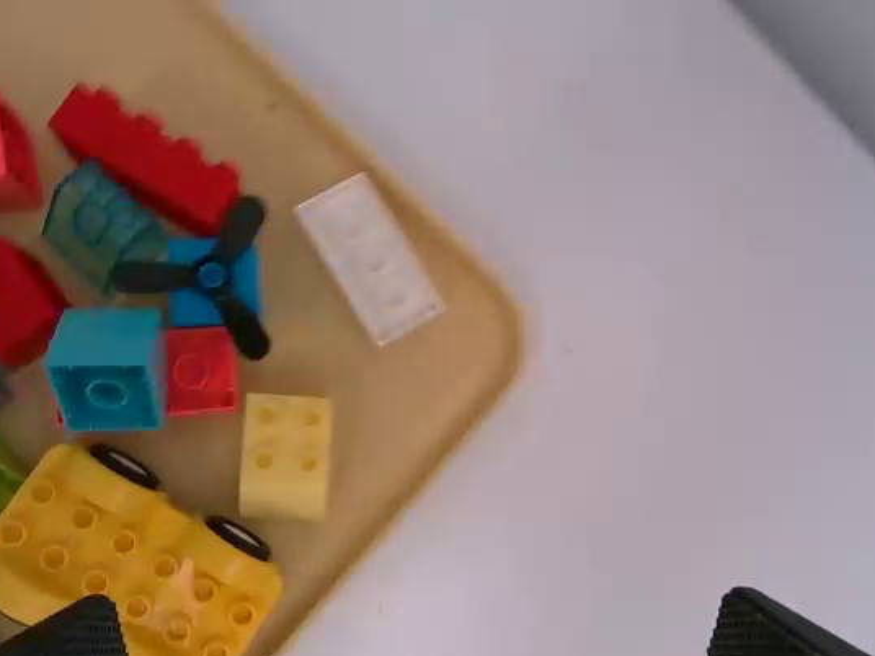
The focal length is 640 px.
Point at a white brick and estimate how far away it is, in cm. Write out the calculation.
Pixel: (371, 261)
Edges: (329, 190), (413, 328)
Size in the image = √((413 - 329)² + (328 - 190)²) = 162 px
Physical size ≈ 6.4 cm
Depth = focal length · physical size / size in the image = 640 · 6.4 / 162 = 25.3 cm
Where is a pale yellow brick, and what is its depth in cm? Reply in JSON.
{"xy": [286, 457], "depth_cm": 23.5}
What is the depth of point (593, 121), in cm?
29.1
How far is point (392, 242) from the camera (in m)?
0.254
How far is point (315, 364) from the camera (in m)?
0.258
